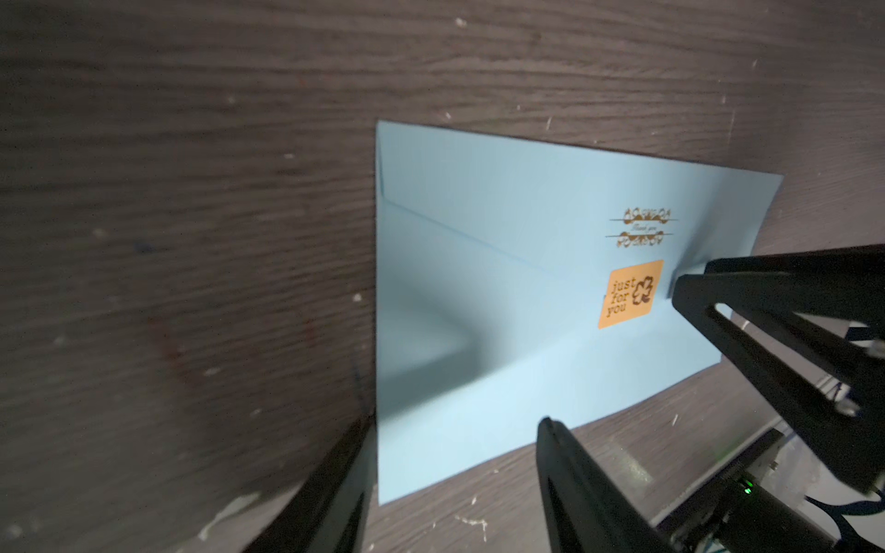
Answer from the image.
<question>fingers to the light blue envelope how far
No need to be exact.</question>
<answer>Approx. 7 centimetres.</answer>
